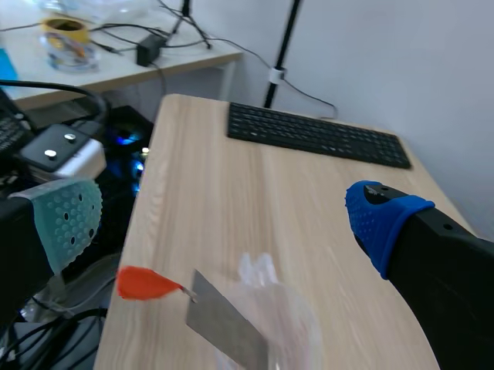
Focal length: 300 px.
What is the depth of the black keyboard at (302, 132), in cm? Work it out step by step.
Physical size: about 40.8 cm
Edges: (229, 119), (405, 152)
Size in the image = sqrt((405 - 229)^2 + (152 - 119)^2) = 179 px
Depth = focal length * physical size / size in the image = 300 * 40.8 / 179 = 68.4 cm
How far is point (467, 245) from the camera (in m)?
0.07
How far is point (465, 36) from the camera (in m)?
0.61
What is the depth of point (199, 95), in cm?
106.0
